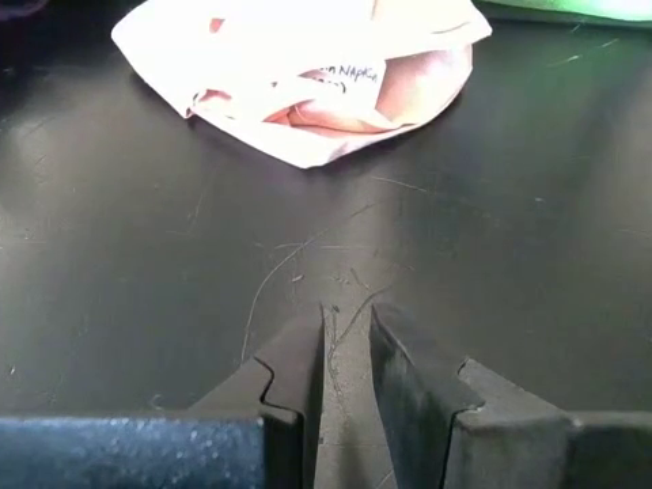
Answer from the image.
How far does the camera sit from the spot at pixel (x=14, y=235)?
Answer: 17 centimeters
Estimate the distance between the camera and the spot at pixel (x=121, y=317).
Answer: 16 centimeters
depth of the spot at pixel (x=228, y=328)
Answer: 16 centimeters
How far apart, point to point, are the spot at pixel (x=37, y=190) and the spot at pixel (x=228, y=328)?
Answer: 11 centimeters
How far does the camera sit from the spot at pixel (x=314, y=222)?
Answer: 19 centimeters
